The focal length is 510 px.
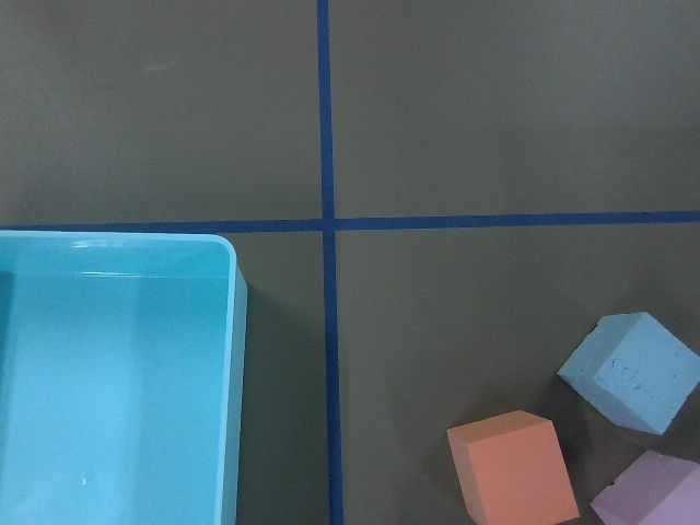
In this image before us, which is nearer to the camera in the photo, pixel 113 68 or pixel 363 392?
pixel 363 392

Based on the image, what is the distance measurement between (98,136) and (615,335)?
0.430 m

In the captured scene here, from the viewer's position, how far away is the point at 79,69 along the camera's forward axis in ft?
1.398

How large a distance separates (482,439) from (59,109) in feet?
1.367

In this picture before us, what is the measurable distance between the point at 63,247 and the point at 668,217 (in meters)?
0.464

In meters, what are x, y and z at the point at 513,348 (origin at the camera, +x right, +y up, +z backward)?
(0.129, -0.066, -0.402)

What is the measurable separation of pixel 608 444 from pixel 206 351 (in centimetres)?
31.8

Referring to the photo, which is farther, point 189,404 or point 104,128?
point 104,128

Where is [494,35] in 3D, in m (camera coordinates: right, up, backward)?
(0.128, 0.203, -0.449)

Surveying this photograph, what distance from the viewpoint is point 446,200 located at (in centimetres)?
42.1

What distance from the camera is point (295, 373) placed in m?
0.391

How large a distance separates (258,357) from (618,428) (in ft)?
0.932

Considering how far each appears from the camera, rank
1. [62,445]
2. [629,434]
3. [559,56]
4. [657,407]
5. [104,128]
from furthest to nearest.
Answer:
[559,56]
[104,128]
[629,434]
[62,445]
[657,407]

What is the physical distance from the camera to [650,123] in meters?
0.441

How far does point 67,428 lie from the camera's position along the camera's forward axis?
1.218ft

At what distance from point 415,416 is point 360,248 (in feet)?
0.450

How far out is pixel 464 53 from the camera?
1.458 ft

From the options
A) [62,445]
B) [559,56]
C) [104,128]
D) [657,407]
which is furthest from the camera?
[559,56]

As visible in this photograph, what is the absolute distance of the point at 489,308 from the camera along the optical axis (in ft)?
1.333

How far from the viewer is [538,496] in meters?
0.324

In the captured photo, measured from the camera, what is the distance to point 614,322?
385 mm

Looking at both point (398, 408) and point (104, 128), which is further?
point (104, 128)

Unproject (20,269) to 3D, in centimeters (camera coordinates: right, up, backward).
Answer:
(-25.1, -0.4, -38.5)
